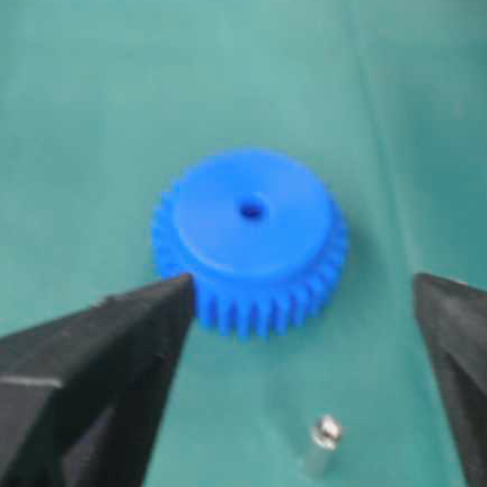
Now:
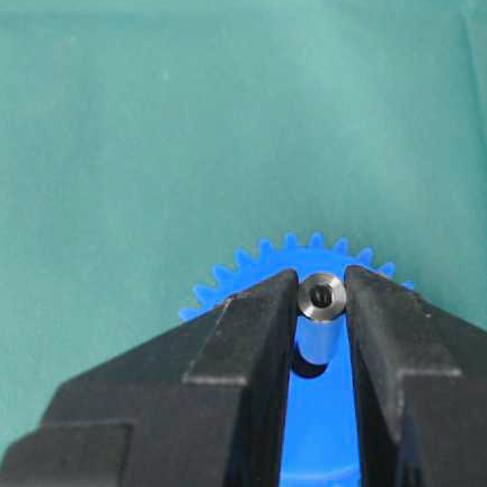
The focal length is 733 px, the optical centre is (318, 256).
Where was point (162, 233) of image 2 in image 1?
[159, 167]
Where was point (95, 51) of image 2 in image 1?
[117, 64]
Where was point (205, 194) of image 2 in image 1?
[189, 145]
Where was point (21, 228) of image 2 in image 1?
[61, 162]
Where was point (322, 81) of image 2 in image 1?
[269, 86]
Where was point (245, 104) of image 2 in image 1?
[217, 96]
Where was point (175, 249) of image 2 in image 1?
[167, 176]
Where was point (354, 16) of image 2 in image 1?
[290, 52]
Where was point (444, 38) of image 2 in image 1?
[350, 66]
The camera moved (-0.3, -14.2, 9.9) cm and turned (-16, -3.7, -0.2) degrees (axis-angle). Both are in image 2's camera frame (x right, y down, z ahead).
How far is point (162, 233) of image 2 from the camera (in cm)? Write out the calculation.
In image 1: (159, 167)
Lens distortion: small
Without the rotation = (159, 167) rotated by (16, 3.7, 0.2) degrees = (199, -52)
Disparity in y = -52 - 233 = -285 px
Pixels from centre = -52 - 256 = -308 px
Depth = (focal length × move down - pixels from centre × move ahead) / disparity = (733 × (-14.2) - (-308) × 9.9) / (-285) = (-10408.6 - (-3049.2)) / (-285) = -7359.4 / (-285) = 25.8 cm
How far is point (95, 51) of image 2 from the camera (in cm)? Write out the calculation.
In image 1: (117, 64)
Lens distortion: small
Without the rotation = (117, 64) rotated by (16, 3.7, 0.2) degrees = (147, -174)
Disparity in y = -174 - 51 = -225 px
Pixels from centre = -174 - 256 = -430 px
Depth = (focal length × move down - pixels from centre × move ahead) / disparity = (733 × (-14.2) - (-430) × 9.9) / (-225) = (-10408.6 - (-4257)) / (-225) = -6151.6 / (-225) = 27.3 cm
